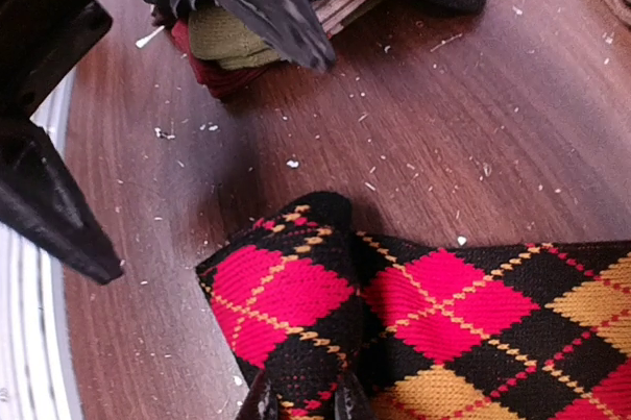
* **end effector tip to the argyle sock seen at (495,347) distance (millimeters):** 56
